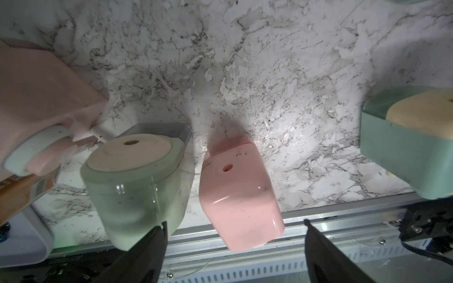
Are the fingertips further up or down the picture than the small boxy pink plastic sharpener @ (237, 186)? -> Down.
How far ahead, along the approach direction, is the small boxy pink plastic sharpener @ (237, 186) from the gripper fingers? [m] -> Approx. 0.017 m.
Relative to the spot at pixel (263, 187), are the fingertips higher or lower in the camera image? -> Lower.
